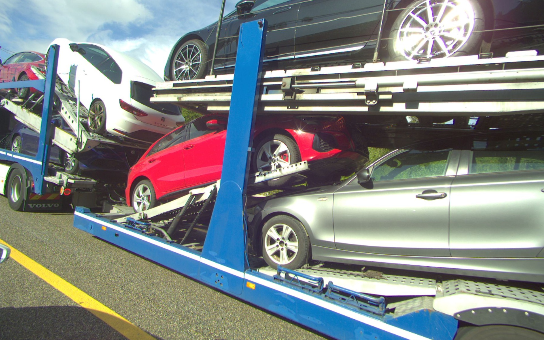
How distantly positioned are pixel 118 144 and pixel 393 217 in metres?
5.14

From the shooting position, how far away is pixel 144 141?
5531 mm

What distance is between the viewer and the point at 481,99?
2.17 metres

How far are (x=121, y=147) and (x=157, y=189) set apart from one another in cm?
202

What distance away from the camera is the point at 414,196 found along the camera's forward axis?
2.52m

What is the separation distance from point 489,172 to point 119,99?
565cm

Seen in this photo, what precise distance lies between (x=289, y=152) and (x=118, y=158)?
14.1ft

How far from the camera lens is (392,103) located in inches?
94.7

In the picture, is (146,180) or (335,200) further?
(146,180)

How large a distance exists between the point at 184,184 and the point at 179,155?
472 millimetres

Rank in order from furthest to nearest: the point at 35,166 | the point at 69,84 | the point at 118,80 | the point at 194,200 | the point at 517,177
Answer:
the point at 69,84, the point at 35,166, the point at 118,80, the point at 194,200, the point at 517,177

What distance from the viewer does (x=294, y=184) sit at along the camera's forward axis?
3176mm

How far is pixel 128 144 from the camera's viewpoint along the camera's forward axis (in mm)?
5664

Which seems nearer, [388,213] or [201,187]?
[388,213]

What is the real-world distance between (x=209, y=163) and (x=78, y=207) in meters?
5.99

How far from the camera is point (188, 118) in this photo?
20.4 ft

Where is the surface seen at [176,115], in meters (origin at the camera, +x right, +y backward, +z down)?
(-2.03, -5.84, -1.26)

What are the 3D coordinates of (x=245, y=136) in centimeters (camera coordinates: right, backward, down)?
(-31, -308, -44)

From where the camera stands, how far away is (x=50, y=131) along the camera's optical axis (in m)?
5.59

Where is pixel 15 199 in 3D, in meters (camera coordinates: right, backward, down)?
(-5.83, -6.32, 0.48)

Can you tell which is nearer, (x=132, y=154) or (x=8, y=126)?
(x=132, y=154)

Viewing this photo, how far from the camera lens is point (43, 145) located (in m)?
5.71

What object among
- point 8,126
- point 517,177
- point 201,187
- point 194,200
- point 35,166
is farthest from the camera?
point 8,126
